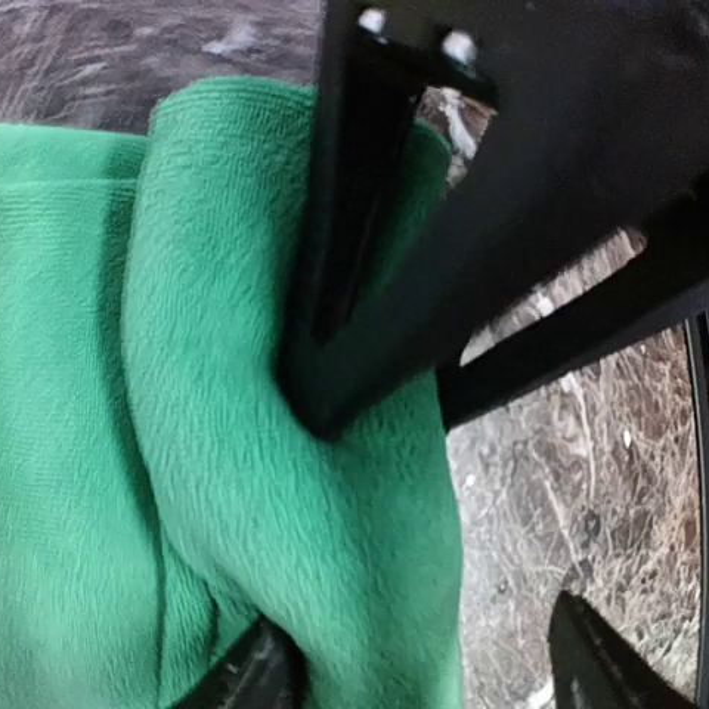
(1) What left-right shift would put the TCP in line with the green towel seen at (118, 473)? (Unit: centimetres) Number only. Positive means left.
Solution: 6.1
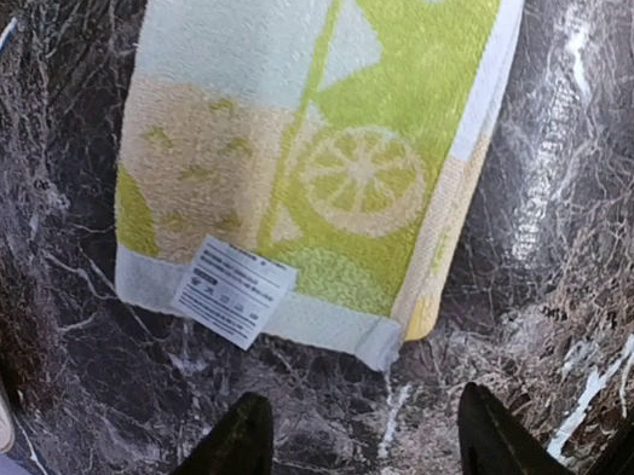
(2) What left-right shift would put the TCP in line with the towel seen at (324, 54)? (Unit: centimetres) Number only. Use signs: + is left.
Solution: 1.2
